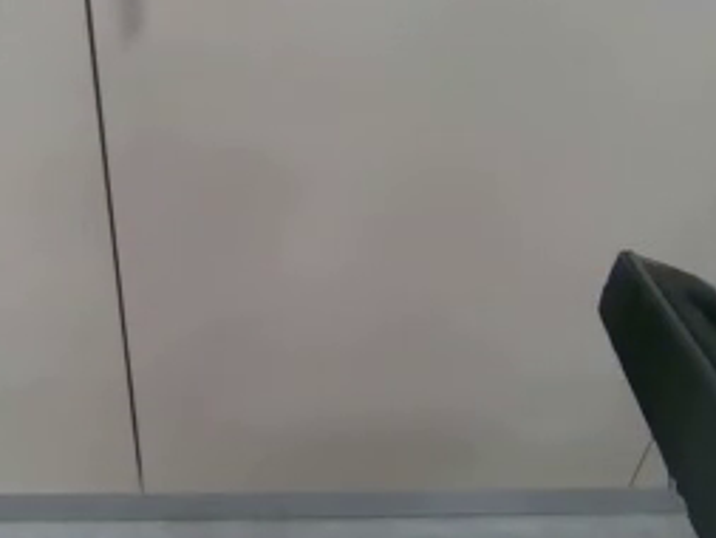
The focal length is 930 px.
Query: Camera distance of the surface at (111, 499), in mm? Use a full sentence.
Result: The distance between the lens and the surface at (111, 499) is 778 millimetres.
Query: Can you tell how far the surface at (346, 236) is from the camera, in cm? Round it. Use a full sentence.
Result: From the lens, the surface at (346, 236) is about 58 centimetres away.
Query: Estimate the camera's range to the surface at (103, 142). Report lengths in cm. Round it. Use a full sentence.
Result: In this image, the depth of the surface at (103, 142) is roughly 51 centimetres.
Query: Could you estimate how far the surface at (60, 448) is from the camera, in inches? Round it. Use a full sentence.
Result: The camera sees the surface at (60, 448) at a depth of 26 inches.
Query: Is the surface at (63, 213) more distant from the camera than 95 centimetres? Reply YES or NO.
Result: NO
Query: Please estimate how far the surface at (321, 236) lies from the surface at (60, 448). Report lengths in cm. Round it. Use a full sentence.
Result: The Euclidean distance from the surface at (321, 236) to the surface at (60, 448) measures 27 centimetres.
